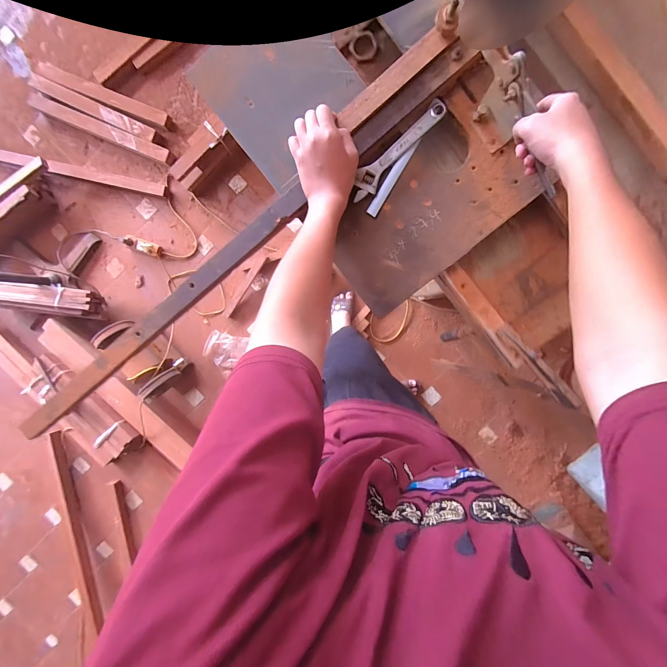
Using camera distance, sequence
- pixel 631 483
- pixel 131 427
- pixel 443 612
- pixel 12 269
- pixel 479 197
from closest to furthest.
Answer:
pixel 443 612 → pixel 631 483 → pixel 479 197 → pixel 131 427 → pixel 12 269

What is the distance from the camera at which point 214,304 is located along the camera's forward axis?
140.2 cm

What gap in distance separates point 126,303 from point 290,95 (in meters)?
1.335

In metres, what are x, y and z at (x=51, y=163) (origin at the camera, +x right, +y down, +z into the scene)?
(-1.268, -0.763, 1.346)

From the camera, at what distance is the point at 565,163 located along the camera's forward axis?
328 millimetres

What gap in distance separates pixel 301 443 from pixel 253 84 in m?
0.561

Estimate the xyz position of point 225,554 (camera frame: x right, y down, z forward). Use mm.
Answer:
(-48, 98, 132)

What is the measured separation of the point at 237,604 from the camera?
4.77 inches

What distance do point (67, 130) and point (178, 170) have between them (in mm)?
705

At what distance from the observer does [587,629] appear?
14.8 cm

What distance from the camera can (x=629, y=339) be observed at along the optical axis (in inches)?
8.33

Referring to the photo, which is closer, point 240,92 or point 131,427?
point 240,92

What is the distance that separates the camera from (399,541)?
7.90 inches

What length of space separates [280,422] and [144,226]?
1585 mm

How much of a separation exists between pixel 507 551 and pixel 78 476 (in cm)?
199.3

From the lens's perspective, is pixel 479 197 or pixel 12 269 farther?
pixel 12 269

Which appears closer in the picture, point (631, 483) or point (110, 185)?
point (631, 483)

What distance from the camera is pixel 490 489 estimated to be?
0.764ft

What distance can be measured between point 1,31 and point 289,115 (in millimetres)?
2114

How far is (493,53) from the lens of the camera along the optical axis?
1.225 feet

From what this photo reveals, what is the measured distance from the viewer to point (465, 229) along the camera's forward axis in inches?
18.52

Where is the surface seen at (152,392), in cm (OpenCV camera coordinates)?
(-73.8, 24.0, 121.8)

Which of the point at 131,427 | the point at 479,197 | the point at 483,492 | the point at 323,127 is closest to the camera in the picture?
the point at 483,492
